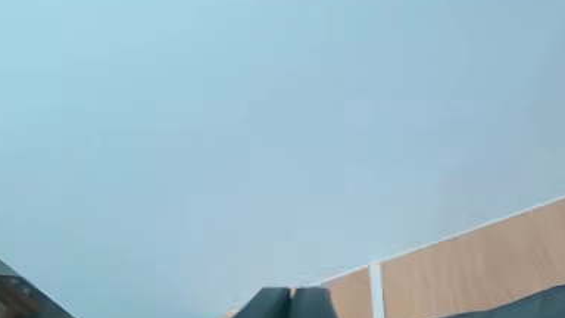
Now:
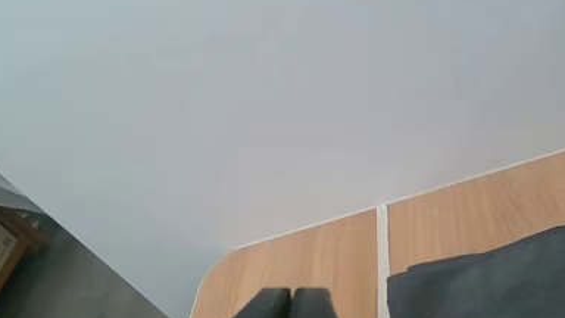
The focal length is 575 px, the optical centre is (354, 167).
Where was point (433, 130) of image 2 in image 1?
[425, 186]
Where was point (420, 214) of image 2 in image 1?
[413, 270]
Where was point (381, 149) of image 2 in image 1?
[373, 206]
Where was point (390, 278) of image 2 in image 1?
out of view
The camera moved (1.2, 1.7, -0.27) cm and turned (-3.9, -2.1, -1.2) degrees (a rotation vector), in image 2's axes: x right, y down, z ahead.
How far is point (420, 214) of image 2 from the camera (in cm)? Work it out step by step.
In image 1: (413, 270)
Lens distortion: small
Without the rotation = (413, 270) rotated by (3.9, 2.1, 1.2) degrees = (432, 232)
Parallax in y = 232 - 214 = 18 px
Pixels from centre = 232 - 167 = 65 px
Depth = (focal length · move down - pixels from centre · move ahead) / parallax = (575 · 1.7 - 65 · (-0.27)) / 18 = (977.5 - (-17.55)) / 18 = 995.05 / 18 = 55.3 cm
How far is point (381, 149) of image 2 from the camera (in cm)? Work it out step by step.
In image 1: (373, 206)
Lens distortion: small
Without the rotation = (373, 206) rotated by (3.9, 2.1, 1.2) degrees = (394, 167)
Parallax in y = 167 - 149 = 18 px
Pixels from centre = 167 - 167 = 0 px
Depth = (focal length · move down - pixels from centre · move ahead) / parallax = (575 · 1.7 - 0 · (-0.27)) / 18 = (977.5 - 0) / 18 = 977.5 / 18 = 54.3 cm
